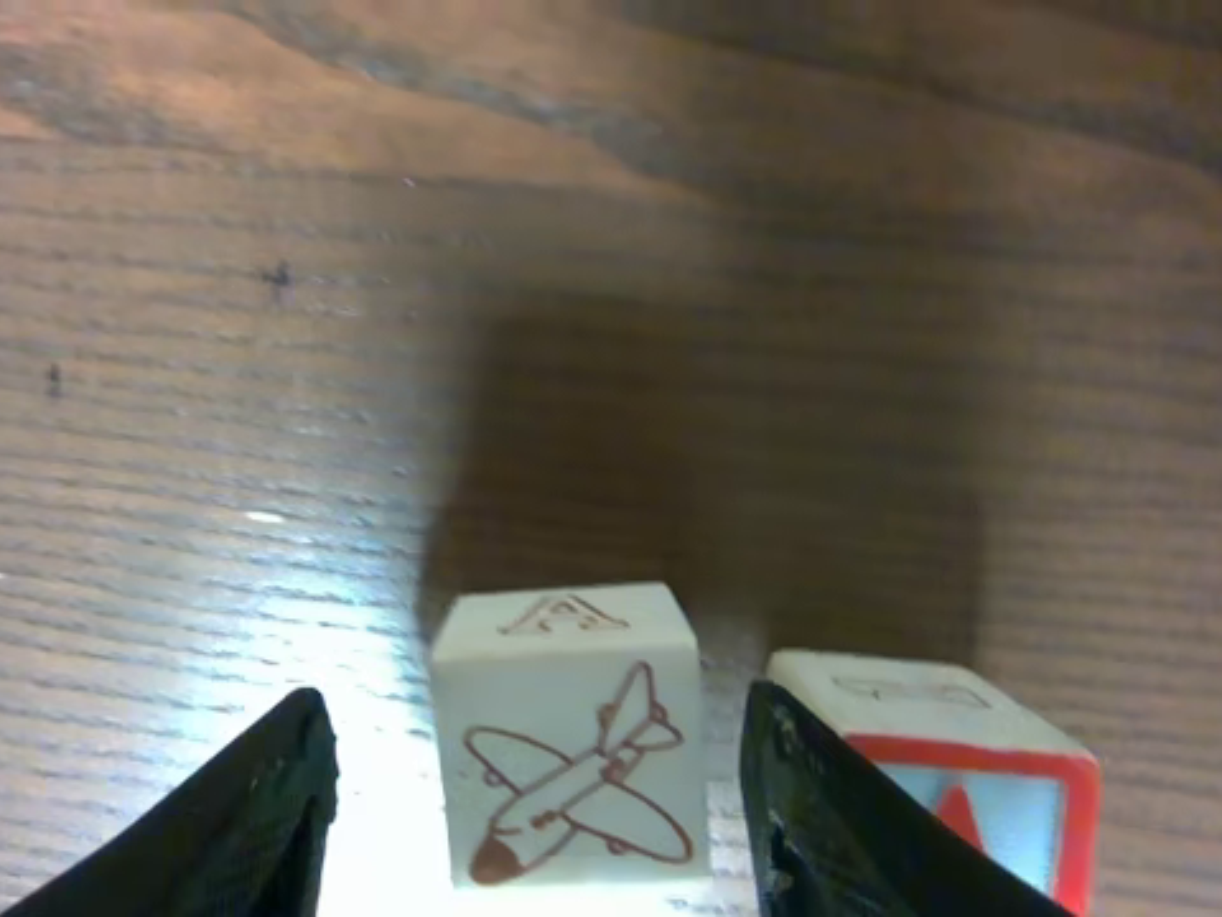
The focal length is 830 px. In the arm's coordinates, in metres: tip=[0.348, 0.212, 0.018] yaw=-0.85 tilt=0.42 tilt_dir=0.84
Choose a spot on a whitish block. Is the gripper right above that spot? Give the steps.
Whitish block: at (561, 767)
Spot straight below the gripper: (520, 758)
Error right in the picture ≈ 0.005 m
Error up in the picture ≈ 0.000 m
Picture right, in the arm's axes = (cos(yaw), sin(yaw)) = (cos(-0.85), sin(-0.85)) = (0.660, -0.751)
Picture up, in the arm's axes = (-sin(yaw), cos(yaw)) = (0.751, 0.660)
Move = error right · picture right + error up · picture up = 0.005 · (0.660, -0.751) + 0.000 · (0.751, 0.660) = (0.003, -0.004) m
New position = tip + move = (0.348, 0.212) + (0.003, -0.004) = (0.351, 0.208) m
Length of the move = √(0.003² + (-0.004)²) = 0.005 m
Lined up (within 0.02 m)? 0.005 < 0.02, so yes
